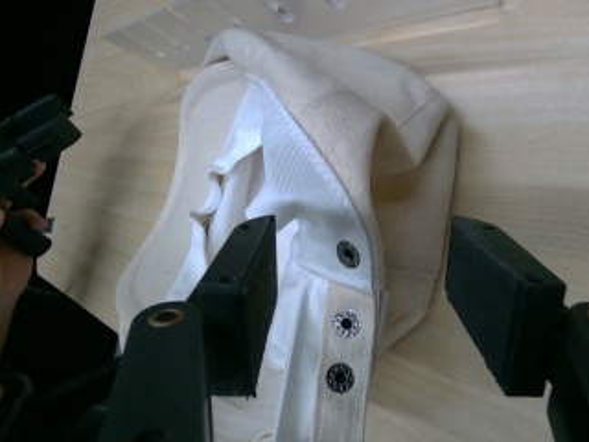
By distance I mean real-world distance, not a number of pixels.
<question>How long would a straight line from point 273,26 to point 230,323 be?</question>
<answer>22.4 cm</answer>
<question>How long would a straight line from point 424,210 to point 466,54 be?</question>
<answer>8.3 cm</answer>
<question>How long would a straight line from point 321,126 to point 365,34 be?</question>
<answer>13.4 cm</answer>
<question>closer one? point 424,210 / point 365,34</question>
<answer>point 424,210</answer>
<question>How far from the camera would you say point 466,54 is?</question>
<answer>18.8 cm</answer>
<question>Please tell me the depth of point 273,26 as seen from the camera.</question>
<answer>25.1 cm</answer>
